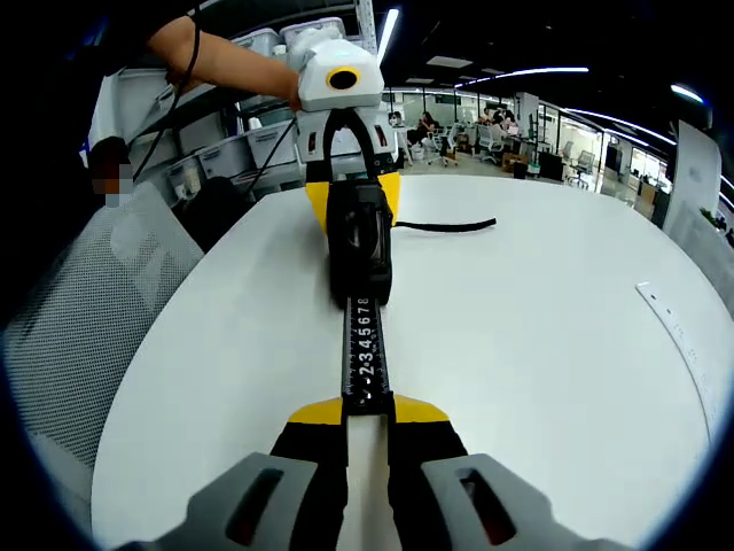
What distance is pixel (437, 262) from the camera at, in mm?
Looks like 232 millimetres.

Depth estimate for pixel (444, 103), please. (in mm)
Pixel (444, 103) sits about 4526 millimetres away.

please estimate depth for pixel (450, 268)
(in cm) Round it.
Maybe 22 centimetres.

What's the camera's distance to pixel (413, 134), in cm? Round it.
Maybe 397 centimetres.

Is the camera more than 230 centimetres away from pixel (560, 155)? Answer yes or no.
yes

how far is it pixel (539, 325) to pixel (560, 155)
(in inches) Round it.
They're about 227 inches apart.

